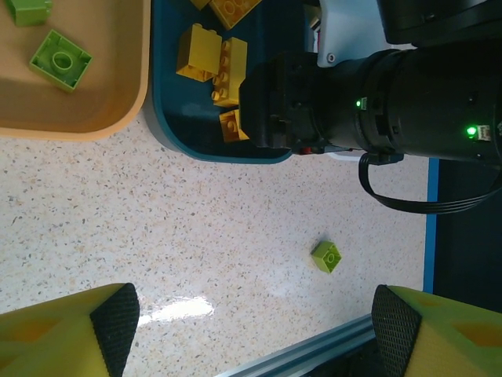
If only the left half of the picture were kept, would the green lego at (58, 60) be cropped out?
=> No
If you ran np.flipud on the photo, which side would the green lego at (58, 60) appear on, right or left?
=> Left
